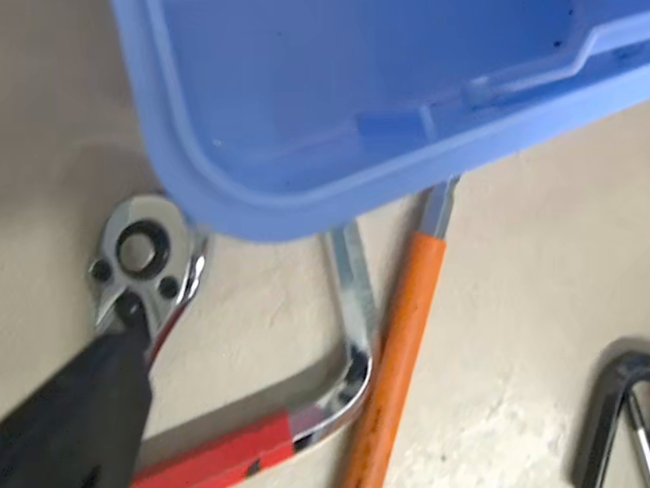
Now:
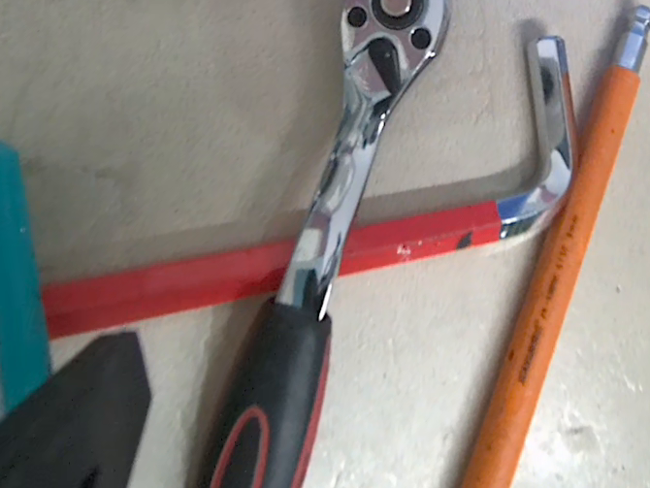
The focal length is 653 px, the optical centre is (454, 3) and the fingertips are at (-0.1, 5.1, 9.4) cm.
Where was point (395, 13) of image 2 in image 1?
[136, 266]
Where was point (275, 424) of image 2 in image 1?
out of view
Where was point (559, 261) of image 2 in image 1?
[364, 460]
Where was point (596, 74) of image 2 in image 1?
[398, 248]
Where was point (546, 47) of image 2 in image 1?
[338, 234]
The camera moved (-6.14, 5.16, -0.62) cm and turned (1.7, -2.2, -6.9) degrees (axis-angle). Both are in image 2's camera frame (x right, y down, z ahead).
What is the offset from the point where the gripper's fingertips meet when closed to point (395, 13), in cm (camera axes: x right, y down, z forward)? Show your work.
In image 1: (136, 266)
Lens distortion: small
Corrected for the turn = (136, 266) rotated by (-1.7, 2.2, 6.9) degrees = (133, 245)
Shift in x = 133 − 395 = -262 px
Pixels from centre = 133 − 454 = -321 px
Depth = (focal length × move right − pixels from centre × move ahead) / shift = (653 × (-6.14) − (-321) × (-0.62)) / (-262) = (-4009.42 − 199.02) / (-262) = -4208.44 / (-262) = 16.1 cm
Right of the camera = (x − centre x) × depth / focal length = (395 − 454) × 16.1 / 653 = -1.5 cm
Down from the camera = (y − centre y) × depth / focal length = (13 − 3) × 16.1 / 653 = 0.2 cm
Offset = (right, down, depth) − fingertips = (-1.5, 0.2, 16.1) − (-0.1, 5.1, 9.4) = (-1.4, -4.9, 6.7) cm
Is that point where the fingertips would close? no
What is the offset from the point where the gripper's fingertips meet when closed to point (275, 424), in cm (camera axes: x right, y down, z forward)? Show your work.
In image 1: out of view, so can't triangulate
Depth ≈ 14.0 cm
Right of the camera ≈ -3.8 cm
Down from the camera ≈ 8.5 cm
Offset = (right, down, depth) − fingertips = (-3.8, 8.5, 14.0) − (-0.1, 5.1, 9.4) = (-3.7, 3.4, 4.6) cm
Is that point where the fingertips would close? no
